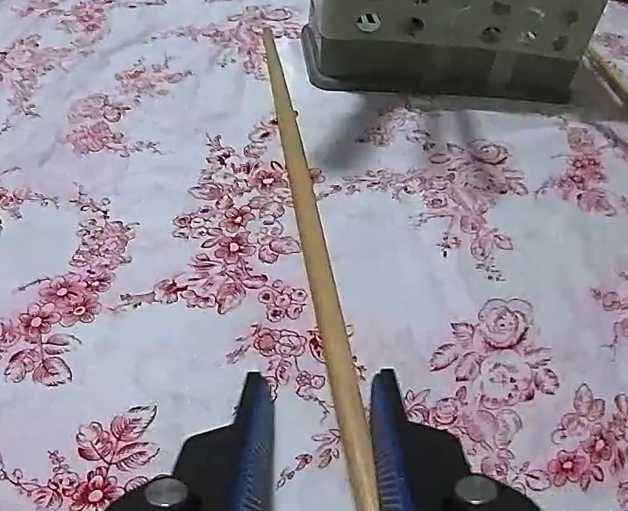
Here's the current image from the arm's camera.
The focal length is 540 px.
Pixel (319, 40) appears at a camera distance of 211 millimetres.
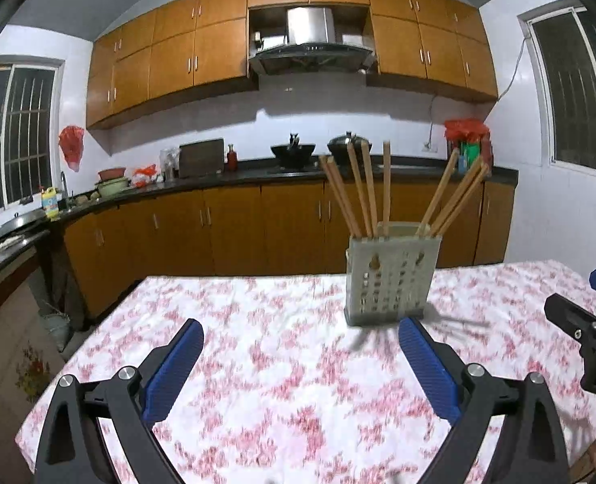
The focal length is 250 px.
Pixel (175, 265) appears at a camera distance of 1680 millimetres.
